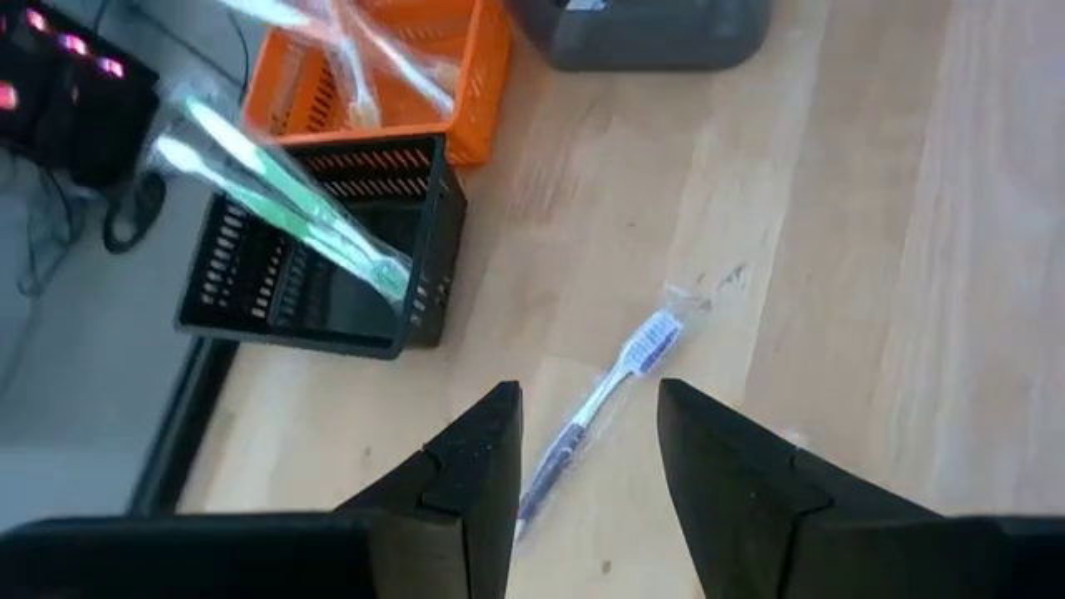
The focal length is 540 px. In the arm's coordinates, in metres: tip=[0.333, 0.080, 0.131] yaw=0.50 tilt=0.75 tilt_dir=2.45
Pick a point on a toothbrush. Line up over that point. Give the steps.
Toothbrush: at (656, 335)
Spot straight below the gripper: (667, 447)
Gap right in the image ≈ 0.000 m
Gap up in the image ≈ 0.049 m
Image right, in the arm's axes = (cos(yaw), sin(yaw)) = (cos(0.50), sin(0.50)) = (0.878, 0.479)
Image up, in the arm's axes = (-sin(yaw), cos(yaw)) = (-0.479, 0.878)
Move = gap right × image right + gap up × image up = 0.000 × (0.878, 0.479) + 0.049 × (-0.479, 0.878) = (-0.023, 0.043) m
Goal = tip + move = (0.333, 0.080) + (-0.023, 0.043) = (0.310, 0.123) m
Length of the move = √((-0.023)² + 0.043²) = 0.049 m
Already lined up (within 0.02 m)? 0.049 ≥ 0.02, so no
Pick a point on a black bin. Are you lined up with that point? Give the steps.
Black bin: at (268, 293)
Spot straight below the gripper: (667, 447)
Gap right in the image ≈ -0.235 m
Gap up in the image ≈ 0.100 m
Image right, in the arm's axes = (cos(yaw), sin(yaw)) = (cos(0.50), sin(0.50)) = (0.878, 0.479)
Image up, in the arm's axes = (-sin(yaw), cos(yaw)) = (-0.479, 0.878)
Move = gap right × image right + gap up × image up = -0.235 × (0.878, 0.479) + 0.100 × (-0.479, 0.878) = (-0.254, -0.025) m
Goal = tip + move = (0.333, 0.080) + (-0.254, -0.025) = (0.079, 0.055) m
Length of the move = √((-0.254)² + (-0.025)²) = 0.255 m
Lined up (within 0.02 m)? 0.255 ≥ 0.02, so no
